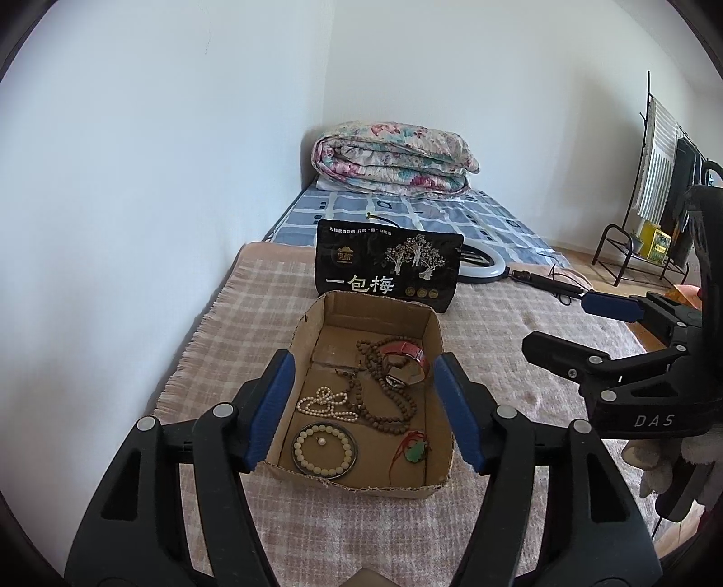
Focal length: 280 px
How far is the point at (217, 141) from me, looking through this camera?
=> 40.5 centimetres
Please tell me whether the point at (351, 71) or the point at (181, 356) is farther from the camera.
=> The point at (351, 71)
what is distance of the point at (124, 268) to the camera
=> 23.3 centimetres
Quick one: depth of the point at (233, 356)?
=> 35.4 centimetres
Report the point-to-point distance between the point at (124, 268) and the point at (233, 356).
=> 19.3 centimetres
